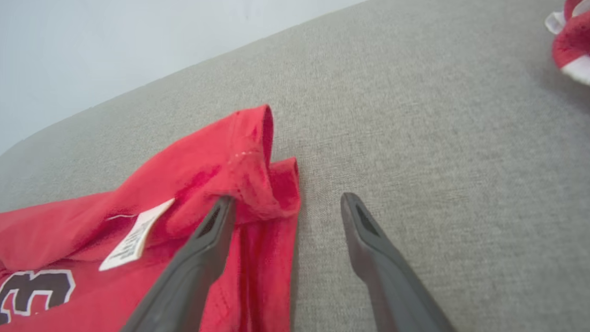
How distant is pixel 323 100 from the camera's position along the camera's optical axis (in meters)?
0.192

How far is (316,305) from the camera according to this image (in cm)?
10.4

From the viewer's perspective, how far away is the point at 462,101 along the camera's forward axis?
0.150 meters

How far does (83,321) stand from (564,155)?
0.243 m

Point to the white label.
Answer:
(137, 238)

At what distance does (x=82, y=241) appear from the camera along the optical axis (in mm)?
139

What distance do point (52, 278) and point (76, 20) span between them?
58.2 centimetres

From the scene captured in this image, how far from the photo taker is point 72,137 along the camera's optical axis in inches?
13.06

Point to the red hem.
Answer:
(255, 147)

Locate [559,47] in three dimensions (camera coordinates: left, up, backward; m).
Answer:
(-0.127, 0.057, -0.125)

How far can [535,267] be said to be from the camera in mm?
88

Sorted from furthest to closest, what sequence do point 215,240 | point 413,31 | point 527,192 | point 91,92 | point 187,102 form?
point 91,92
point 187,102
point 413,31
point 527,192
point 215,240

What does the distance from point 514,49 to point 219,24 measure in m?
0.498

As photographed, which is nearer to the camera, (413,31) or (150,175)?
(150,175)

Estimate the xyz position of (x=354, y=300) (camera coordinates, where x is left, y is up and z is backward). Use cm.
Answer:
(-2.4, -5.4, -10.1)

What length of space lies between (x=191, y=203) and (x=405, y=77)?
15.4 cm

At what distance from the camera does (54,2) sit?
51.1cm

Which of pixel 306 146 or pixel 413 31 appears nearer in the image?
pixel 306 146

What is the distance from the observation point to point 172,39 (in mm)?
549
